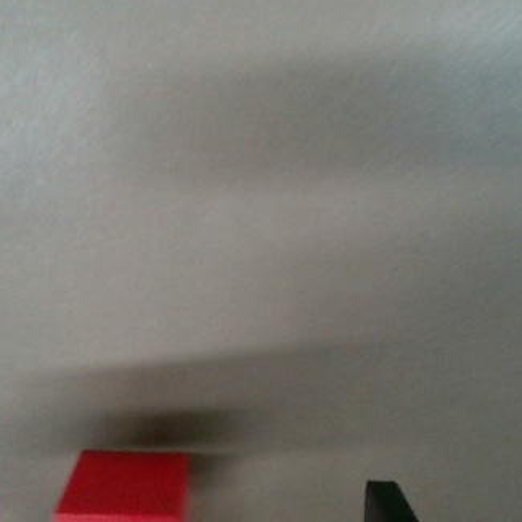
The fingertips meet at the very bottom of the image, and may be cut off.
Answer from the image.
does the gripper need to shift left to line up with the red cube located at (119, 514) yes
